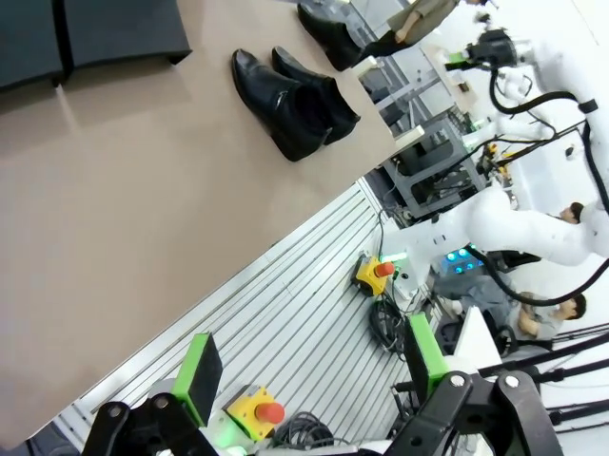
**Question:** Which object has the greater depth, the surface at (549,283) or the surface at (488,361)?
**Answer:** Probably the surface at (549,283).

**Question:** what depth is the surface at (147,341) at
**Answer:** It's about 38.4 cm away.

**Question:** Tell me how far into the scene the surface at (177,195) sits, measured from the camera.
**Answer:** Maybe 48.2 cm.

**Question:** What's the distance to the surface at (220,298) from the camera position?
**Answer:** It's 63.2 cm away.

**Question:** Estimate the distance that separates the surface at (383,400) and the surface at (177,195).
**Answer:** Just about 74.8 cm.

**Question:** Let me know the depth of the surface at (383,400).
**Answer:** Close to 85.3 cm.

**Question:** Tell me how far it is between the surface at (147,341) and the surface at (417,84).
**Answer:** Best guess: 268.3 cm.

